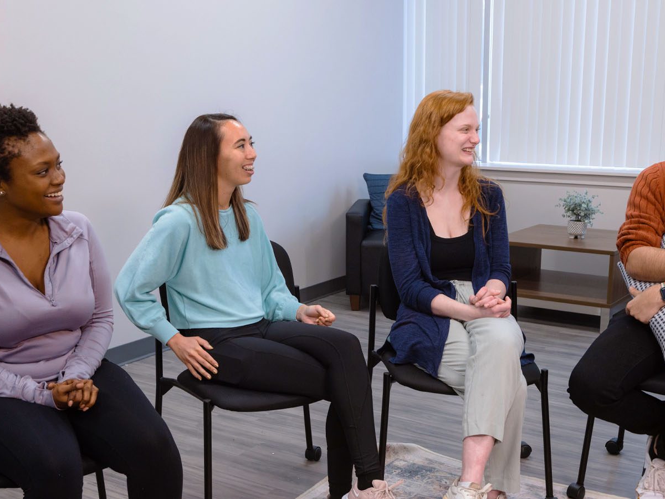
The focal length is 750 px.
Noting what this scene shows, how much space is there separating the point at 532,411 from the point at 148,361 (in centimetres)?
194

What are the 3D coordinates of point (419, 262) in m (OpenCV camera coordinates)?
(0.28, 0.04, 2.37)

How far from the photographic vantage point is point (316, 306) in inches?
91.5

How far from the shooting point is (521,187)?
545cm

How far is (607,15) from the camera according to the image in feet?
16.3

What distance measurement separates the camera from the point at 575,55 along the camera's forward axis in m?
5.13

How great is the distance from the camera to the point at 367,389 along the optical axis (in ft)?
6.96

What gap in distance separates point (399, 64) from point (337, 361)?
13.2ft

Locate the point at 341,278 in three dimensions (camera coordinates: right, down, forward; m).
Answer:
(0.06, 0.21, 5.41)

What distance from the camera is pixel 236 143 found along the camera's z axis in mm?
2227

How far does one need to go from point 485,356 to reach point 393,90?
392 centimetres

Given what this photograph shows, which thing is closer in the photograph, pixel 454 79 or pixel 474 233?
pixel 474 233

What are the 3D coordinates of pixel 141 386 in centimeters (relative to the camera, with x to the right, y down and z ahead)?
(-87, 62, 345)

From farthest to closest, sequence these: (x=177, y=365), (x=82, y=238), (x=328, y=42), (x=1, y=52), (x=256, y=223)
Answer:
(x=328, y=42) > (x=177, y=365) > (x=1, y=52) > (x=256, y=223) > (x=82, y=238)

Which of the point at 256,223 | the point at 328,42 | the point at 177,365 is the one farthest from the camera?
the point at 328,42

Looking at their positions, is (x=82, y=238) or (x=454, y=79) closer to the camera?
(x=82, y=238)

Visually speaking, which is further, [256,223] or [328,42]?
[328,42]

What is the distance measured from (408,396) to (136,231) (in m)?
1.60

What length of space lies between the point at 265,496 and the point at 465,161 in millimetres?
1264

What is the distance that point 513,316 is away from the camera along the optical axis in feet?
8.35

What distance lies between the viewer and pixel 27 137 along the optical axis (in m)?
1.79

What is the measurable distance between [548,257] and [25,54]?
144 inches

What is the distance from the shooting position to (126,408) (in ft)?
5.97
